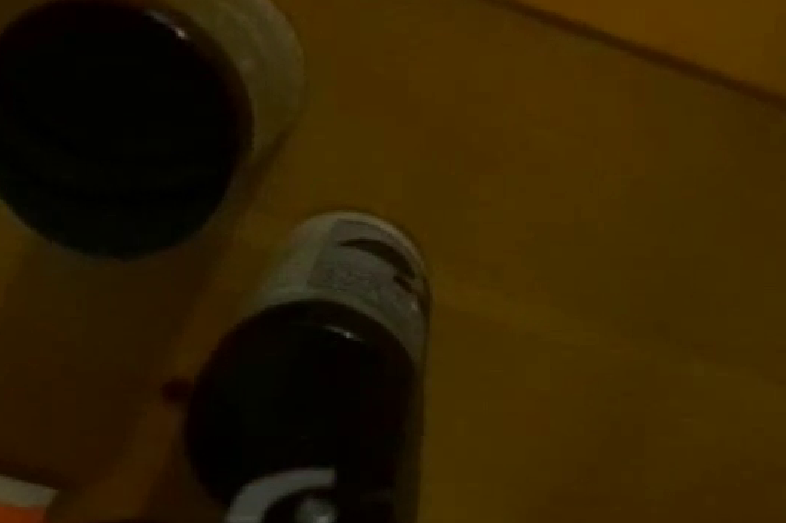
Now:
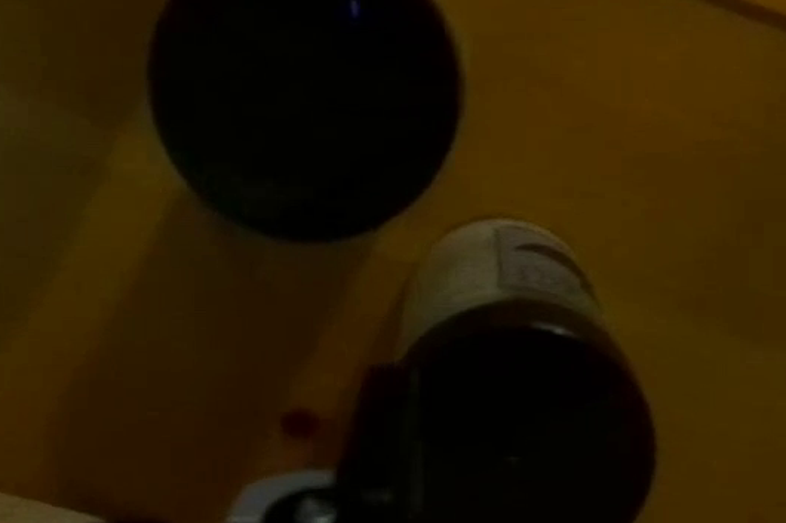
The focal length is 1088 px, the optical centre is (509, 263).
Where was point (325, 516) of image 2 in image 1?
on the gripper
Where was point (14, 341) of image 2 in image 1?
out of view
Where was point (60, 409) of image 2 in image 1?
out of view
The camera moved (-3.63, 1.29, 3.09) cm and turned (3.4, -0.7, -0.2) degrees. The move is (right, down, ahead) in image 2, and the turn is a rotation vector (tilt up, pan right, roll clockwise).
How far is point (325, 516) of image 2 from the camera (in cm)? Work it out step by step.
Match in image 1: it moves with the camera, so can't triangulate
Depth by eye ≈ 11.4 cm
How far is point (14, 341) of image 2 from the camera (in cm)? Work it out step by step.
Match in image 1: out of view, so can't triangulate
Depth by eye ≈ 25.5 cm
